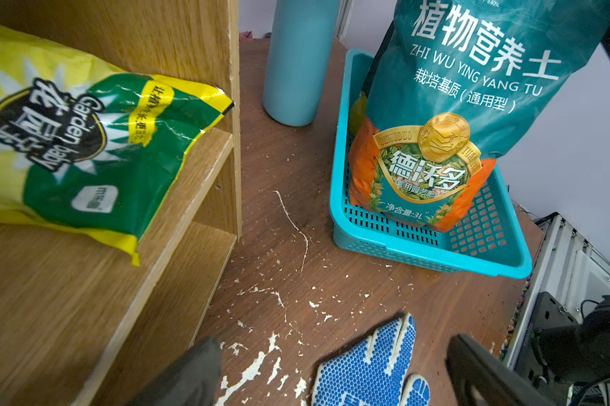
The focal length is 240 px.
Gripper needs to go left or right to reach the pale blue vase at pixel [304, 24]? -> left
How much should the claw move across and up or down to aim at the blue dotted glove in inches? -> 1.2 to the right, 7.7 down
After going 16 inches forward, am I still short of the basket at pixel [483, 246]? -> no
